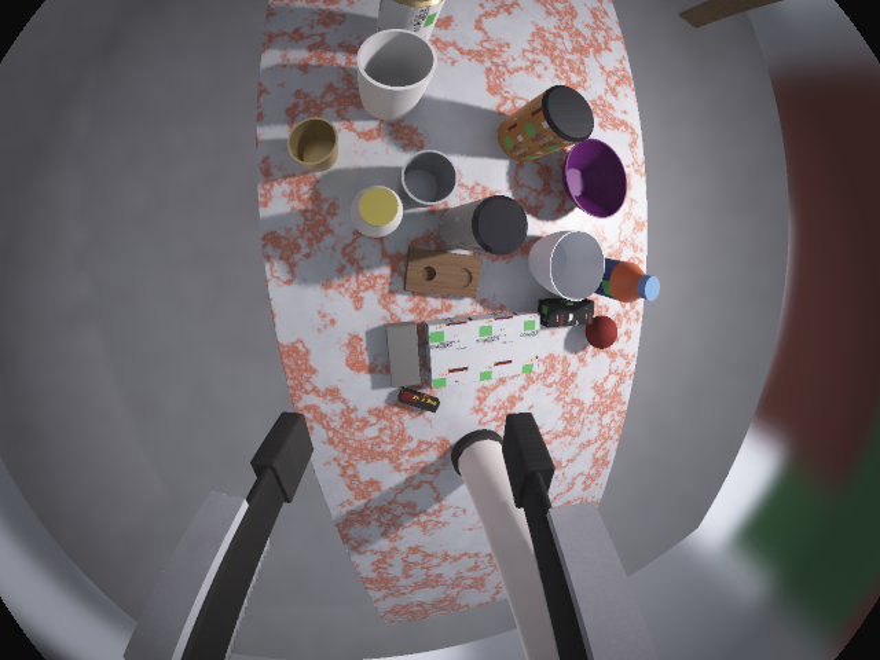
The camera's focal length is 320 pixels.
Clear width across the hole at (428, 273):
1.8 cm
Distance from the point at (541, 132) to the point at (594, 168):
15.9 cm
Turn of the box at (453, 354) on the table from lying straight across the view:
3 deg
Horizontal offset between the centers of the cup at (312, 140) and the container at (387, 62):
11.1 cm
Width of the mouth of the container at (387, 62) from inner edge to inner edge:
7.0 cm
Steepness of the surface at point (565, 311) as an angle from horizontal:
0 deg
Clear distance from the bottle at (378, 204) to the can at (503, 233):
5.4 cm
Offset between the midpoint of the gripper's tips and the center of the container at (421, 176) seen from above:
14.9 cm
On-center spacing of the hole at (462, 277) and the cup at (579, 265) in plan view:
13.1 cm
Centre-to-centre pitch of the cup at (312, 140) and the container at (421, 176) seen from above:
12.7 cm
